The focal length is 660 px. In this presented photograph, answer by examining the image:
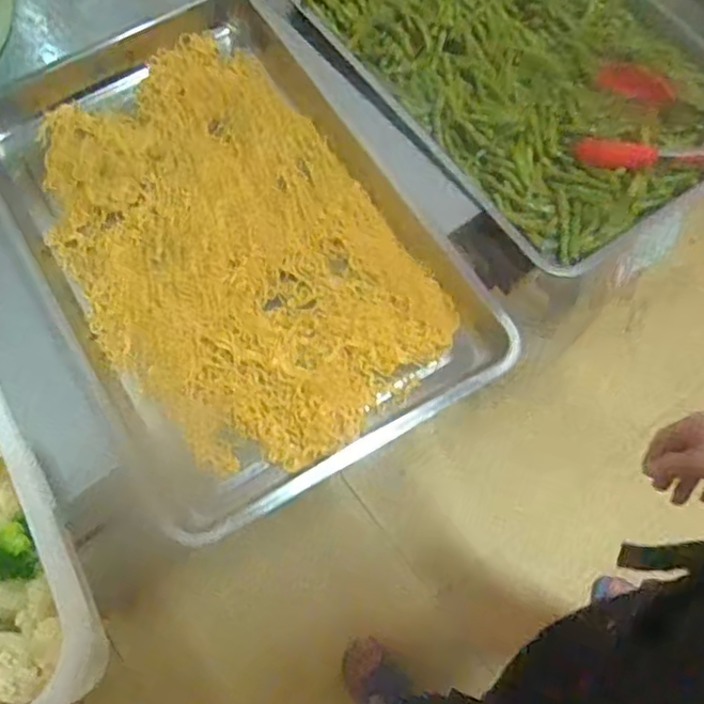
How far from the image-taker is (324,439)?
631mm

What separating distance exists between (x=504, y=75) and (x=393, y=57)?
0.141m

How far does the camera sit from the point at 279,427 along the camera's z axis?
0.642m

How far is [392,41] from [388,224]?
312mm

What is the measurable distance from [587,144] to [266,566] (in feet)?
3.286

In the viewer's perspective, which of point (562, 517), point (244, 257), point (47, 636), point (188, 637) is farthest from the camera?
point (562, 517)

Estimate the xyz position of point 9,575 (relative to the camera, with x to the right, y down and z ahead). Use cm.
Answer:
(-25.3, 16.4, 44.8)

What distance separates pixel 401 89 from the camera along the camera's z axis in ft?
2.813

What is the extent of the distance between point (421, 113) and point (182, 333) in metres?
0.410

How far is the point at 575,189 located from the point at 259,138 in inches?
14.35

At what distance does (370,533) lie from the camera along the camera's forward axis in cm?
139.1

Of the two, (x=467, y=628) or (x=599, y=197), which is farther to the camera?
(x=467, y=628)

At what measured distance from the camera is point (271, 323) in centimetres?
68.6

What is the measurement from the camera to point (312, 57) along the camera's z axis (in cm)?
82.8

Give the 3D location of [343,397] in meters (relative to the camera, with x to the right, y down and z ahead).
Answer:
(-0.010, 0.047, 0.657)

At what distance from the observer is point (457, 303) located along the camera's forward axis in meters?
0.691

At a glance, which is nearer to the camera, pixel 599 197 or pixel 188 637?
pixel 599 197

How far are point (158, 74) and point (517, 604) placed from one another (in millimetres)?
1185

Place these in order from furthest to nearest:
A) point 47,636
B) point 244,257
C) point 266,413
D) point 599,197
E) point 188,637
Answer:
point 188,637, point 599,197, point 244,257, point 266,413, point 47,636

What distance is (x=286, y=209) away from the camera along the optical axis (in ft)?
2.439

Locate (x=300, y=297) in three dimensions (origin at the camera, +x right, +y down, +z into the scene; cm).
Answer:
(-5.7, -5.7, 70.3)

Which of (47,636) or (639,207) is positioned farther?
(639,207)

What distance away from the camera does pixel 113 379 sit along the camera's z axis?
644 mm
